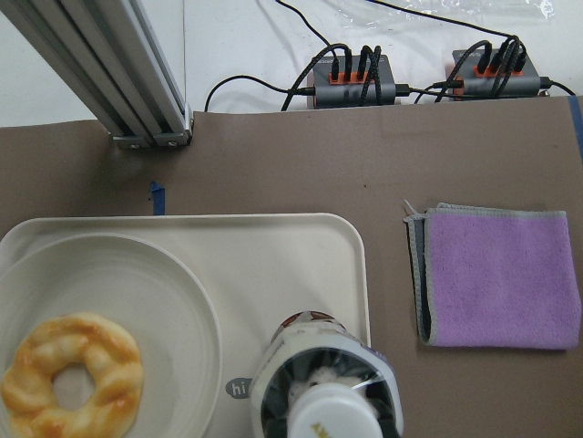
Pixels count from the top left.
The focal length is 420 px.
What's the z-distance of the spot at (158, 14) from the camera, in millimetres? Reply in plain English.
539 millimetres, roughly.
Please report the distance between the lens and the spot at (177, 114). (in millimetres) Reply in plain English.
Approximately 333 millimetres.
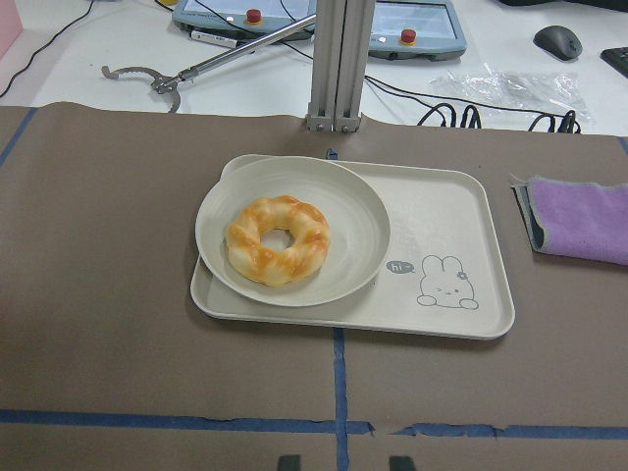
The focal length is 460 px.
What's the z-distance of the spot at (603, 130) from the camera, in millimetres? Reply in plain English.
819 millimetres, roughly.
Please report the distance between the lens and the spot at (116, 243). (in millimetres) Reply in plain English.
Approximately 472 millimetres.
